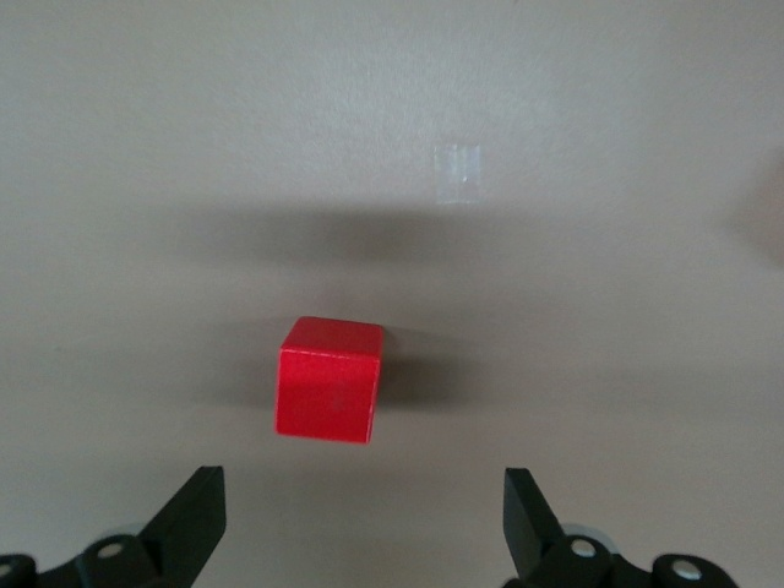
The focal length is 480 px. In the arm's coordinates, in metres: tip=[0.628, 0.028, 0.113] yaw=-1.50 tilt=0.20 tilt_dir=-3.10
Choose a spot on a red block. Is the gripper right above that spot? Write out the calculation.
Red block: at (331, 358)
Spot straight below the gripper: (375, 382)
Offset right in the picture ~ -0.021 m
Offset up in the picture ~ 0.013 m
Picture right, in the arm's axes = (cos(yaw), sin(yaw)) = (cos(-1.50), sin(-1.50)) = (0.071, -0.997)
Picture up, in the arm's axes = (-sin(yaw), cos(yaw)) = (0.997, 0.071)
Move = offset right * picture right + offset up * picture up = -0.021 * (0.071, -0.997) + 0.013 * (0.997, 0.071) = (0.011, 0.022) m
Target = tip + move = (0.628, 0.028) + (0.011, 0.022) = (0.639, 0.050) m
Distance to move = sqrt(0.011**2 + 0.022**2) = 0.025 m
Lined up (within 0.02 m)? 0.025 >= 0.02, so no
